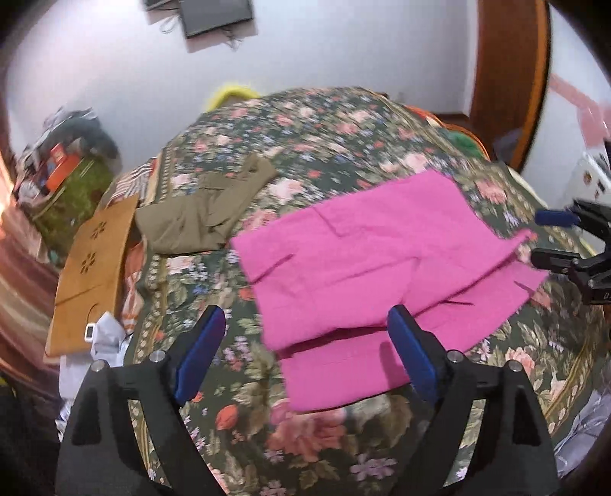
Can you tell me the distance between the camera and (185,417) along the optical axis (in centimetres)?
19.4

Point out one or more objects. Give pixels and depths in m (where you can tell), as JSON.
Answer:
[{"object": "pink pants", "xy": [381, 267], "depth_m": 0.190}, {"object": "wooden board", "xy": [91, 267]}, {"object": "door", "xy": [507, 76]}]

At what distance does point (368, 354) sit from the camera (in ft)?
0.48

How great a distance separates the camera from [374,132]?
51.2cm

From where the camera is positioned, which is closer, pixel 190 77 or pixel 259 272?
pixel 259 272

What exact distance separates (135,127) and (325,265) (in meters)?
1.64

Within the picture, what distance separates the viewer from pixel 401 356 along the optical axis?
91mm

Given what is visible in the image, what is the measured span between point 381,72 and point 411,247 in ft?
5.72

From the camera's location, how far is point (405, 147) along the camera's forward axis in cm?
42.9

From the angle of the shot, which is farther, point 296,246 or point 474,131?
point 474,131

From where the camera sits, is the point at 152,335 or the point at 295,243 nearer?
the point at 295,243

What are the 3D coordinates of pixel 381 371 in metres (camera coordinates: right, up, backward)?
(0.050, -0.084, -0.136)

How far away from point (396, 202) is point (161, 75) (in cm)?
151.7

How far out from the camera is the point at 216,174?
500 millimetres

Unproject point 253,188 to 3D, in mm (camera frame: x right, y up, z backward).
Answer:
(-94, 102, -401)

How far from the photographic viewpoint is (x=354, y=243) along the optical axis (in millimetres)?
221

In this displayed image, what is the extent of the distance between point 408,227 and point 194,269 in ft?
1.12

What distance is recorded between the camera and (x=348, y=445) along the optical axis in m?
0.11
